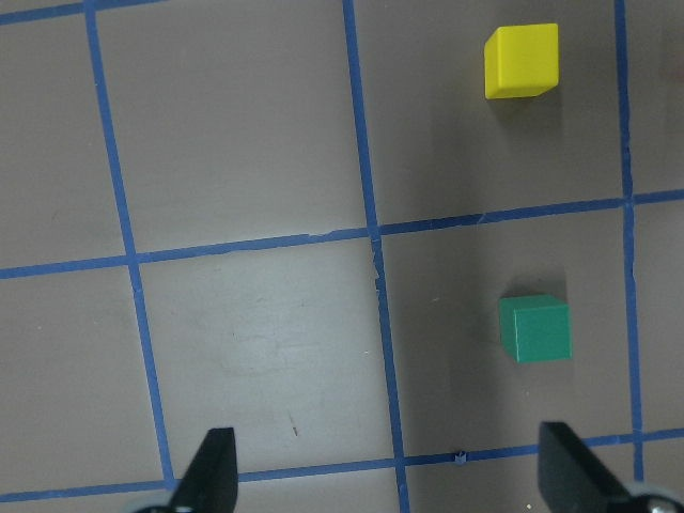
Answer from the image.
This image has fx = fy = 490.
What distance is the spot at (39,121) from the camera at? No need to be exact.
Roughly 48 centimetres
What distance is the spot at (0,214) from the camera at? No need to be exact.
Roughly 49 centimetres
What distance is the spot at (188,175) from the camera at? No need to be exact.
Roughly 48 centimetres
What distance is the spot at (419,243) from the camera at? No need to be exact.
Roughly 48 centimetres
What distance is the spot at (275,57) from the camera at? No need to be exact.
Roughly 46 centimetres
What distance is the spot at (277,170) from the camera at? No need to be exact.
Roughly 48 centimetres
